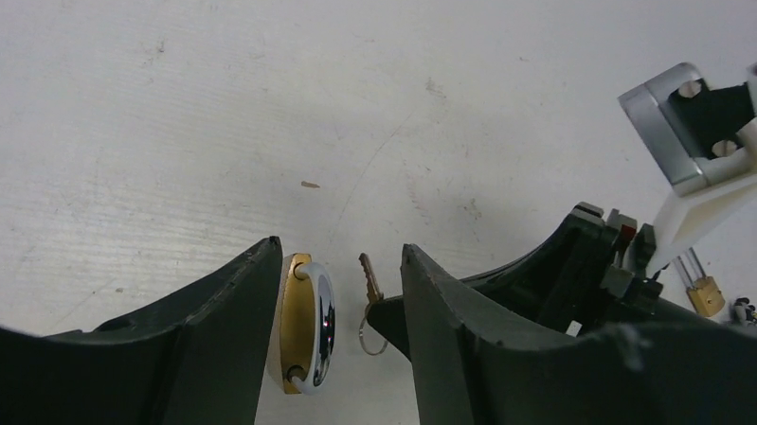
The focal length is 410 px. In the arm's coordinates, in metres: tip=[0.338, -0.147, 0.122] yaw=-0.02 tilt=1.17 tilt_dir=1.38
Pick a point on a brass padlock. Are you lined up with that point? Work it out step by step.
Brass padlock: at (705, 294)
Spot straight below the gripper: (300, 264)
Offset right in the image ≈ 0.382 m
Offset up in the image ≈ -0.007 m
Image right, in the arm's axes = (cos(yaw), sin(yaw)) = (cos(-0.02), sin(-0.02)) = (1.000, -0.020)
Image up, in the arm's axes = (-sin(yaw), cos(yaw)) = (0.020, 1.000)
Move = offset right × image right + offset up × image up = 0.382 × (1.000, -0.020) + (-0.007) × (0.020, 1.000) = (0.382, -0.015) m
Goal = tip + move = (0.338, -0.147) + (0.382, -0.015) = (0.720, -0.162) m
Distance to move = √(0.382² + (-0.015)²) = 0.382 m
Lined up (within 0.02 m)? 0.382 ≥ 0.02, so no
